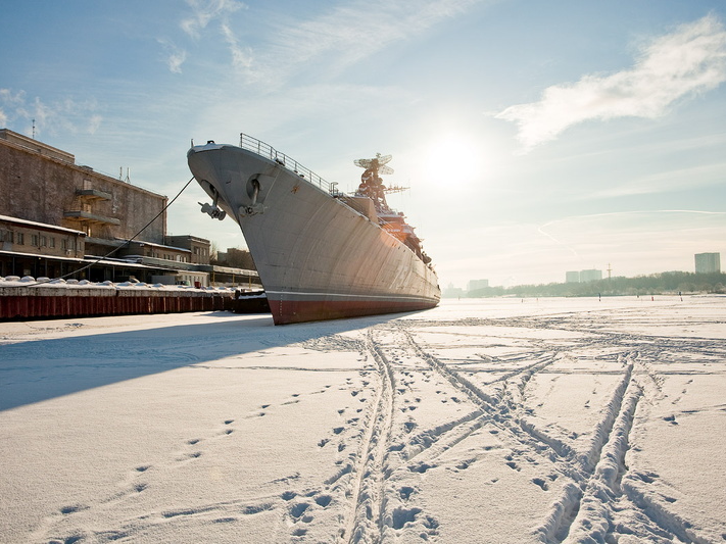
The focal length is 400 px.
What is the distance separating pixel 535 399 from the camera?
4.61m

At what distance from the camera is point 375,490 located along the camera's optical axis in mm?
2593

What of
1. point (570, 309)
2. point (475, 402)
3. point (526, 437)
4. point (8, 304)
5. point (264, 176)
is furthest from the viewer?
point (570, 309)

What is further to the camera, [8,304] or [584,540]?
[8,304]

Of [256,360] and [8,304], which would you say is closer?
[256,360]

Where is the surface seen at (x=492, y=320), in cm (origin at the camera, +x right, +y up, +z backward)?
(596, -225, -1837)

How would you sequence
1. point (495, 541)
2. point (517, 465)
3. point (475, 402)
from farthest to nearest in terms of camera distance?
1. point (475, 402)
2. point (517, 465)
3. point (495, 541)

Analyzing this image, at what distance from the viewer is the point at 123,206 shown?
46746 mm

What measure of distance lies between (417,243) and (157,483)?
109 ft

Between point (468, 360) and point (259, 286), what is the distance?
168 feet

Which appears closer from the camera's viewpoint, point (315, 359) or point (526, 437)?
point (526, 437)

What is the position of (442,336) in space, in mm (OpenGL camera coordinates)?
(2333, -1876, -11717)

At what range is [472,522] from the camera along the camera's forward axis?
2.23 m

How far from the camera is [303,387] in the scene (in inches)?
213

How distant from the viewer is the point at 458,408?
431 centimetres

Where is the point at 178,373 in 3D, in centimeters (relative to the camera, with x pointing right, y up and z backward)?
(-294, -161, -649)

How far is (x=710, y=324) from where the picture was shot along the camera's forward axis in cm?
1454

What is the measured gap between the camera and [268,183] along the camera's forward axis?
46.0 feet

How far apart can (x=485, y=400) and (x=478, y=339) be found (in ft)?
20.9

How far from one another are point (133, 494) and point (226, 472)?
1.84 ft

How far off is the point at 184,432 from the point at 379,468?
74.1 inches

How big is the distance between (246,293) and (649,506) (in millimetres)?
28042

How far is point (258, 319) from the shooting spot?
20623 mm
